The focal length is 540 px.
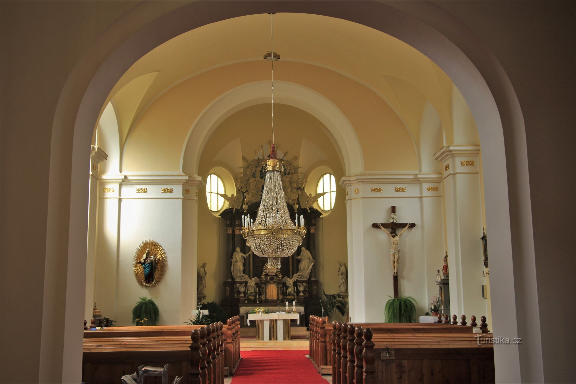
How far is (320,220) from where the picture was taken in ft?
58.6

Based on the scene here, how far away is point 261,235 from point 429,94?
14.5 feet

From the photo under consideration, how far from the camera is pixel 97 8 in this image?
3.74m

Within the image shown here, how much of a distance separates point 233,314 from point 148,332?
8718 mm

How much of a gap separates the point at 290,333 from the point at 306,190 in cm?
543

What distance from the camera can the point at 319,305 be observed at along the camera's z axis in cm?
1662

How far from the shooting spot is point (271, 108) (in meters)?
17.8

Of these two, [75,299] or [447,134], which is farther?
[447,134]

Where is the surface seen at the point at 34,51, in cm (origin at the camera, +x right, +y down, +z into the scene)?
(-171, -95, 364)

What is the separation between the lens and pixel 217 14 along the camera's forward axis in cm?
418

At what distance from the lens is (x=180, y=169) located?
1255 cm

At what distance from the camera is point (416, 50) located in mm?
10250

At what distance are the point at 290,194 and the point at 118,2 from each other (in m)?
14.0

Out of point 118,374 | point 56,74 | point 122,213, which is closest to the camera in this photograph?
point 56,74

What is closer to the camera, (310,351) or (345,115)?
(310,351)

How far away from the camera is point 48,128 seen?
11.6ft

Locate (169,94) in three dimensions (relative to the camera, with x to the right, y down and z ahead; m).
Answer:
(-2.76, -2.27, 12.57)

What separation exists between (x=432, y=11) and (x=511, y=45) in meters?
0.60

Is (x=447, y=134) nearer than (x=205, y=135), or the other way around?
(x=447, y=134)

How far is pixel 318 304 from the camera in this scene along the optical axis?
16641mm

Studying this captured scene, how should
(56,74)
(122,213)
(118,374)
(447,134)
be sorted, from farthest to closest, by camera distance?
(122,213) → (447,134) → (118,374) → (56,74)

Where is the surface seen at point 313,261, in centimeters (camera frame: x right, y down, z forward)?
(80, 220, 1720)

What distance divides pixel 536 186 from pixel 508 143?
0.36 metres
